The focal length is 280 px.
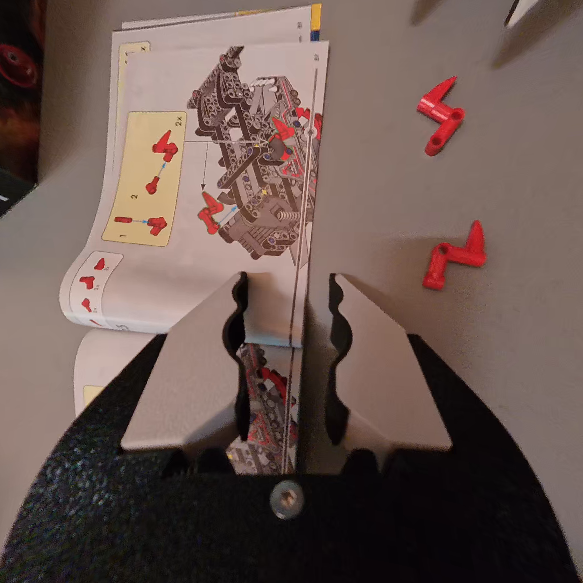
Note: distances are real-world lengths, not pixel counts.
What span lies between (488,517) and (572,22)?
0.770 ft

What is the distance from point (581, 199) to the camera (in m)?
0.145

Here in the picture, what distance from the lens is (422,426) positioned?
6.5 centimetres

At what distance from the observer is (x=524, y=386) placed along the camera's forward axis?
138mm

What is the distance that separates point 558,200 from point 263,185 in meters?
0.152

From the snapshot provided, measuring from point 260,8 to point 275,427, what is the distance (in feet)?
0.796

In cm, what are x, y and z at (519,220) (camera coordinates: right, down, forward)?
(11.7, -3.6, 14.8)

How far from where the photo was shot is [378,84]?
0.165m

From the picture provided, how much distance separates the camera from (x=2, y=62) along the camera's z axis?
16.8cm

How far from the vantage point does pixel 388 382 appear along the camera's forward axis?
0.251ft

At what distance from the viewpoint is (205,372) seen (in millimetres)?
79

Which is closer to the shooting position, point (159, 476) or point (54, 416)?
point (159, 476)

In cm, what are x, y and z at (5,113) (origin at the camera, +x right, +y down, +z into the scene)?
(-16.7, -10.3, 16.9)

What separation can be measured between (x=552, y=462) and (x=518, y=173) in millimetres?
145

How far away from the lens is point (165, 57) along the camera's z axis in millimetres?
183

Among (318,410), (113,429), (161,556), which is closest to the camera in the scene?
(161,556)

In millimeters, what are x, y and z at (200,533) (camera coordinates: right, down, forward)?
(-15, 40, 44)

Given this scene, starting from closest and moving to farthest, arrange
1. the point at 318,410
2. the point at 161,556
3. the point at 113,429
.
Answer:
the point at 161,556
the point at 113,429
the point at 318,410

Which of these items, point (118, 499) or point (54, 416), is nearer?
point (118, 499)

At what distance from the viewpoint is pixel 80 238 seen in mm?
178

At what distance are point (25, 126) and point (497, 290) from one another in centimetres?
29.1

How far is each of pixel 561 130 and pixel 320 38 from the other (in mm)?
138

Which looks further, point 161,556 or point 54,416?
point 54,416
